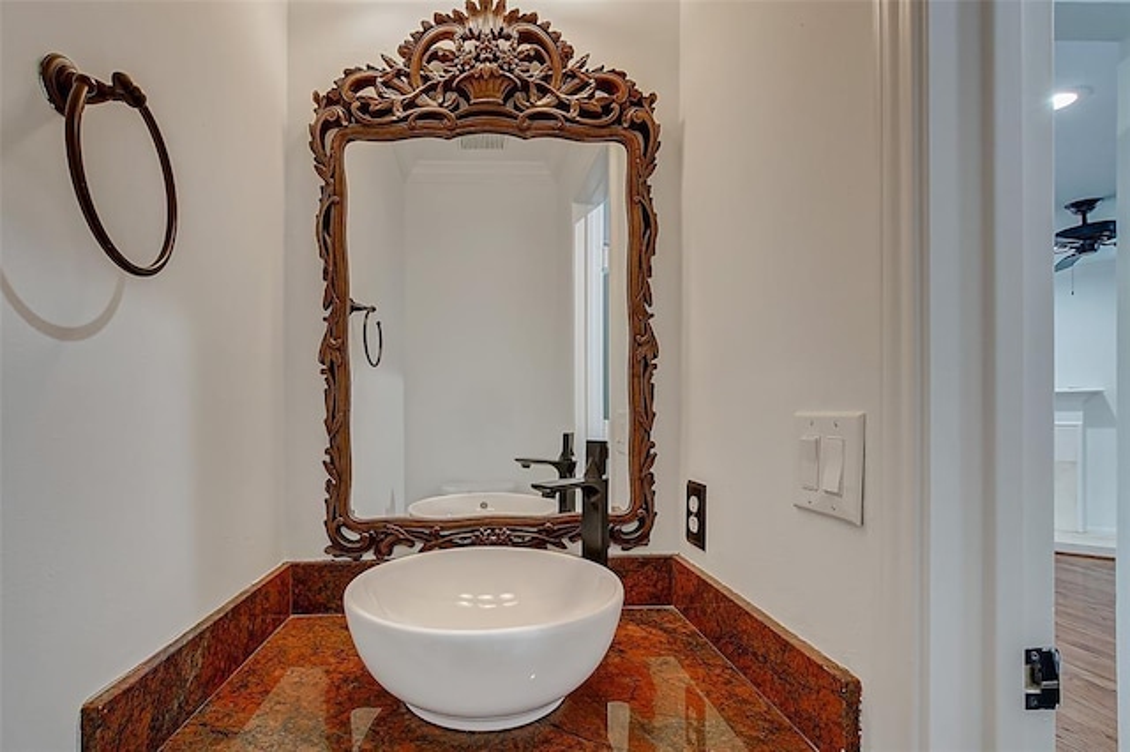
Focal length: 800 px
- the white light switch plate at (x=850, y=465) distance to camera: 86.5 cm
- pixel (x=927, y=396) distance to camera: 76.1 cm
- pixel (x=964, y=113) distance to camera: 77.1 cm
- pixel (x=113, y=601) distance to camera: 84.3 cm
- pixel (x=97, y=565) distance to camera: 81.8 cm
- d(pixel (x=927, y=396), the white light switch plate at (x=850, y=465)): 13.4 cm
